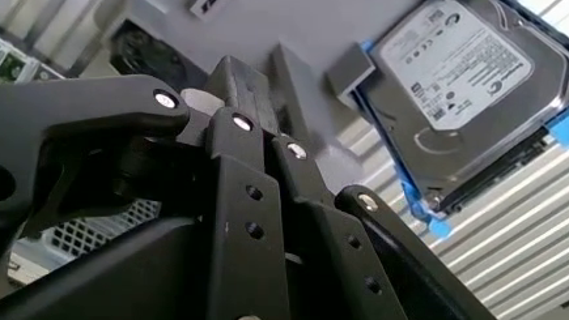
In reality, the hard drive is 4.0 in wide.
The estimated depth of the hard drive from the camera is 11.3 in.
